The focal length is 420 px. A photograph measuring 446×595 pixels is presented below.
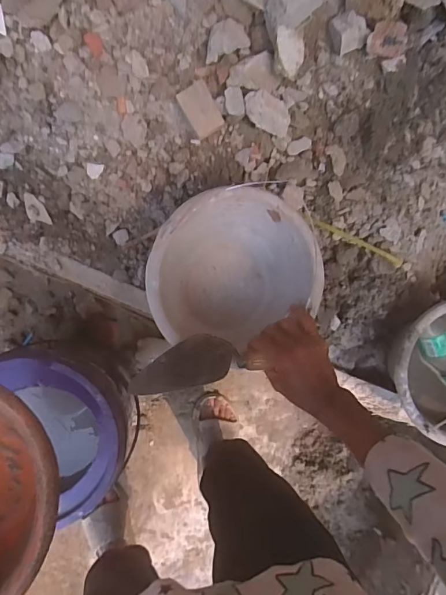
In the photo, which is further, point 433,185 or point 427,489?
point 433,185

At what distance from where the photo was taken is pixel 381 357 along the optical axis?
2.853ft

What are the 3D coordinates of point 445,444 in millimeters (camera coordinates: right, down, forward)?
(377, 249, 709)

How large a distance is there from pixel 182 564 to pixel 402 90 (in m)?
1.193

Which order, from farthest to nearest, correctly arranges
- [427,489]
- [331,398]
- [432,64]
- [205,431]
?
[205,431], [432,64], [331,398], [427,489]

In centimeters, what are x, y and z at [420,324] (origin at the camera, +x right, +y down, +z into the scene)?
(33.3, 4.6, 70.6)

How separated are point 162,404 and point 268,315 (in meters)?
0.460

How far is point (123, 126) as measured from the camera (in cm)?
68.9

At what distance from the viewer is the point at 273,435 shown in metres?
1.116

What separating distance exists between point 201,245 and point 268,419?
0.583 m

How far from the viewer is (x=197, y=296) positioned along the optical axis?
29.60 inches

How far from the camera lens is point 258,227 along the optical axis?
67.2cm

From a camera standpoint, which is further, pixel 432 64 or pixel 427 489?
pixel 432 64

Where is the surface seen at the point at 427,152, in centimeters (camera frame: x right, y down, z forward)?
(38.1, -27.0, 78.2)

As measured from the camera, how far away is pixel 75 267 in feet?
2.519

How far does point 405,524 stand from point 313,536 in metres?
0.134

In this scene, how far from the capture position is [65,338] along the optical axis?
1.049 metres

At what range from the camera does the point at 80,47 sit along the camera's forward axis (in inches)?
25.28

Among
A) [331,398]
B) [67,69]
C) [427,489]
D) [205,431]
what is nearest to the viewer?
[427,489]

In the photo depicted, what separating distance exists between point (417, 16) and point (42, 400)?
0.968 m

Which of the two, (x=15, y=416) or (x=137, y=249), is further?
(x=137, y=249)

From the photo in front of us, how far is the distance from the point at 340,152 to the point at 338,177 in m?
0.042

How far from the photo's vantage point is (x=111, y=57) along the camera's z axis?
653mm
